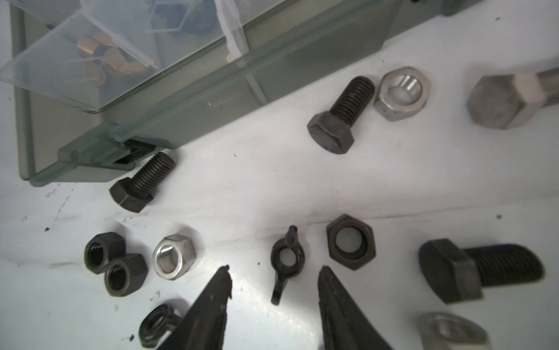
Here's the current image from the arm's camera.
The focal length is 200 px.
<question>With pixel rows counted downward from the top edge, which has the larger row number, the silver nut located at (173, 253) or the short black bolt located at (131, 191)?</question>
<answer>the silver nut</answer>
<question>If the gripper moves left in the camera's view, relative to the short black bolt located at (131, 191) is it heading toward it or away from it?</question>
<answer>toward it</answer>
<question>With a left-right mirroring error, which side of the gripper would the silver nut located at (173, 253) show up on in the camera image, right or left?</question>
<answer>right</answer>
